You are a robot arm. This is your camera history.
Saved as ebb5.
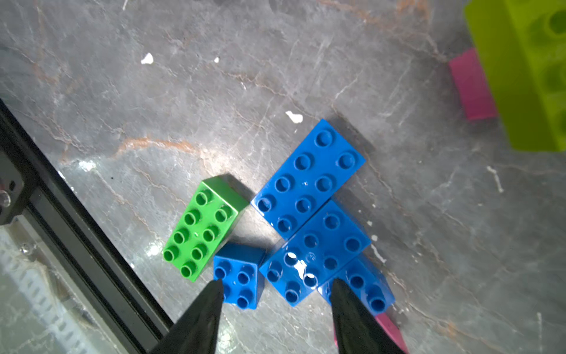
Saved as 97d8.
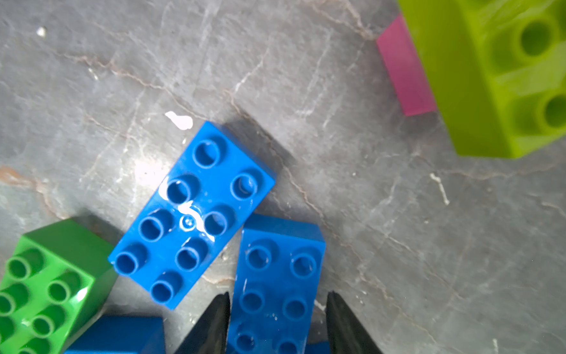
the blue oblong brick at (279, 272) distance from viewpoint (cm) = 8.1
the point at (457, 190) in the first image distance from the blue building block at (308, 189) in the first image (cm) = 8.5
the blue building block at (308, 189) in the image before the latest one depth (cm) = 11.3
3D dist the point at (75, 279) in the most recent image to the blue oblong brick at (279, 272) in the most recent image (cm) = 7.9
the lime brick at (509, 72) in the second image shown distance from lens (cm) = 5.3
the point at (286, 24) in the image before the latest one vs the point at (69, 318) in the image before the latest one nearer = point at (286, 24) in the image before the latest one
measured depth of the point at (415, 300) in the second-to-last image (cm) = 12.7
